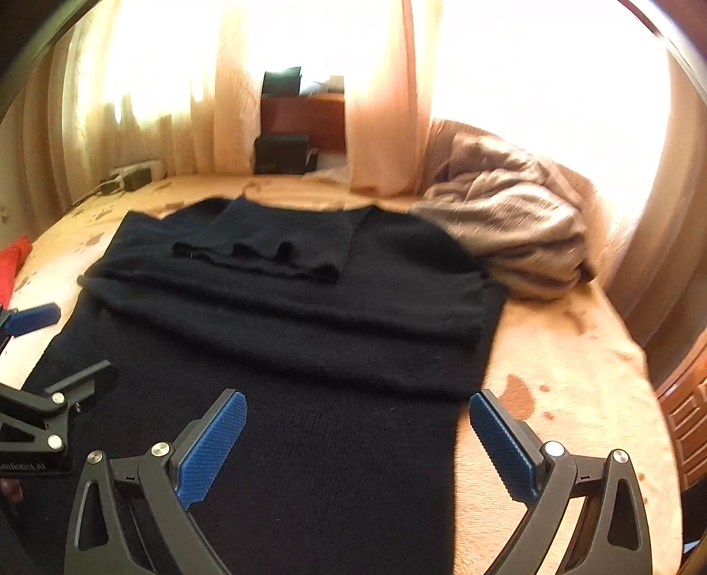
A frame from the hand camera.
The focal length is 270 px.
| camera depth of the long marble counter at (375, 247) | No long marble counter in this image. |
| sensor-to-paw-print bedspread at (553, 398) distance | 17.1 cm. |
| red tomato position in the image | Not found. |
